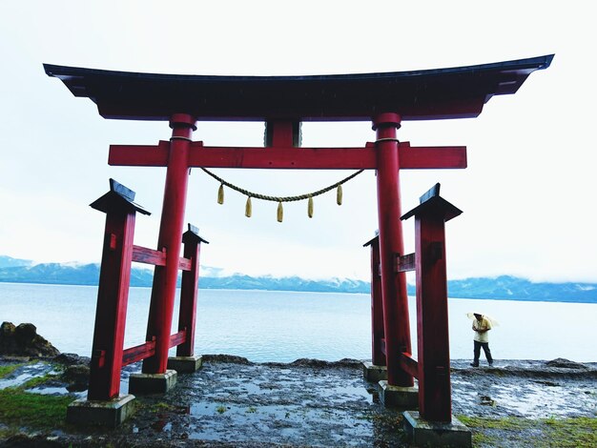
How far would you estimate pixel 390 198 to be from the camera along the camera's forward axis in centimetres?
595

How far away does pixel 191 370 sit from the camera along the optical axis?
23.9 feet

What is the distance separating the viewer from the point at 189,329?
7.66 meters

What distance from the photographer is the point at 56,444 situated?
3.73 m

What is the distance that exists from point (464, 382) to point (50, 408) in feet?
24.1

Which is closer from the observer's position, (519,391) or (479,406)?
(479,406)

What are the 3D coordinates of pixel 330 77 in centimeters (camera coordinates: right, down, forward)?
(57, -262, 616)

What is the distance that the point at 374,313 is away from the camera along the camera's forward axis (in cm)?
723

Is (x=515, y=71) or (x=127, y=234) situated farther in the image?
(x=515, y=71)

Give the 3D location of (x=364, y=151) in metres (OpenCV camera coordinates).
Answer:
(1.22, -1.34, 6.33)

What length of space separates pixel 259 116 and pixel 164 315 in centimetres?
416

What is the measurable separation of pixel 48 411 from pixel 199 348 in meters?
23.0

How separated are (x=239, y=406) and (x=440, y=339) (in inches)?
124

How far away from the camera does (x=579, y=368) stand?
8.56 meters

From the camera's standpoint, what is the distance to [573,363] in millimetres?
9117

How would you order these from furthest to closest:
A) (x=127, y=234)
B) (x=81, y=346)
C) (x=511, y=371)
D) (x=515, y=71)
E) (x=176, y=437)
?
(x=81, y=346) → (x=511, y=371) → (x=515, y=71) → (x=127, y=234) → (x=176, y=437)

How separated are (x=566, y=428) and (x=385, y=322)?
272cm

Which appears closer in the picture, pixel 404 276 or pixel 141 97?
pixel 404 276

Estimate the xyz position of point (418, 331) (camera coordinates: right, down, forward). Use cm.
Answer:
(153, 137, 439)

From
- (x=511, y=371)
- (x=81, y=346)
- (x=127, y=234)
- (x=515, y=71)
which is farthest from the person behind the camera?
(x=81, y=346)

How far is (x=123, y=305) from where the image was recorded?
16.3ft

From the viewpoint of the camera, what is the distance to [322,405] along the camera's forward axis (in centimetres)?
541

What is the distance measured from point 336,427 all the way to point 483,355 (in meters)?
20.6
